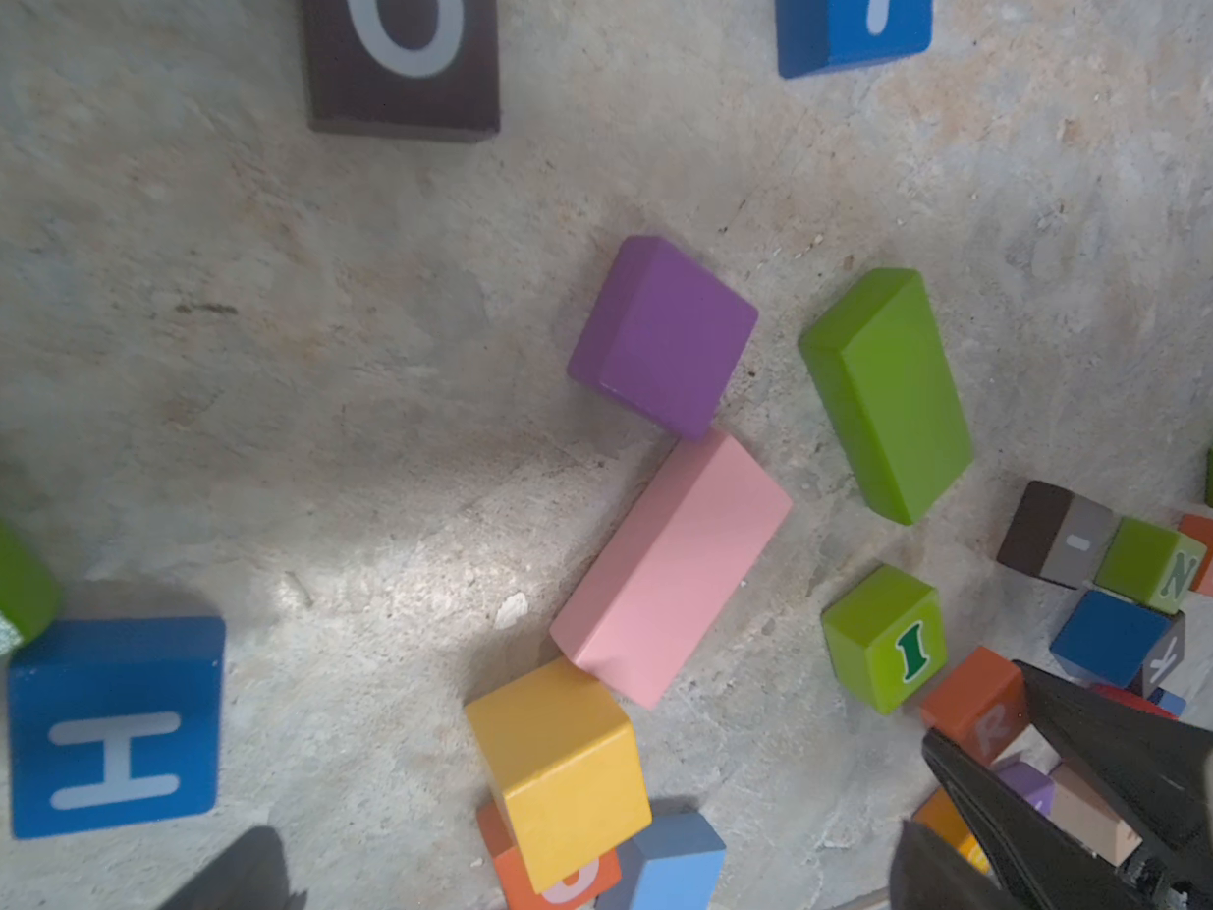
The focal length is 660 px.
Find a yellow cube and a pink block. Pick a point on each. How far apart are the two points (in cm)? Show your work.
Yellow cube: at (561, 770), depth ~ 13.2 cm
Pink block: at (673, 566), depth ~ 14.8 cm
Offset in the image plane ~ 4.3 cm
Depth offset = 14.8 - 13.2 = 1.6 cm
Total distance = sqrt(offset in the image plane**2 + depth offset**2) = sqrt(4.3**2 + 1.6**2) = 4.6 cm
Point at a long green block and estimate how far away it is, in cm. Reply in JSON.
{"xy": [888, 392], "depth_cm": 16.3}
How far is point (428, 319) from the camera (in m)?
0.12
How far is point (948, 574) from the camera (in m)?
0.22
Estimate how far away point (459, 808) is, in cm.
15.8
